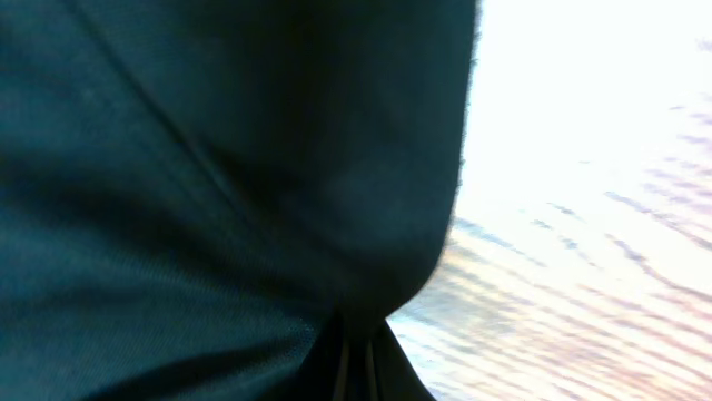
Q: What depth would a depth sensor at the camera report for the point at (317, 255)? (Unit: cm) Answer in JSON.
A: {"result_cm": 9.8}
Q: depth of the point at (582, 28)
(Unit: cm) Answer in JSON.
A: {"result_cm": 8.0}
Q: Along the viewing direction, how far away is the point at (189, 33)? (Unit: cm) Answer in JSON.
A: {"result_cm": 8.3}
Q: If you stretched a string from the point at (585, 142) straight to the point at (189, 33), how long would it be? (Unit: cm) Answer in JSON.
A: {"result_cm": 9.7}
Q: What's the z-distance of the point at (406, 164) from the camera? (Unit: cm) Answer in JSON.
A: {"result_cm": 9.0}
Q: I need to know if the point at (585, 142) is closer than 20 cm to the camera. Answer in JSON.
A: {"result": true}
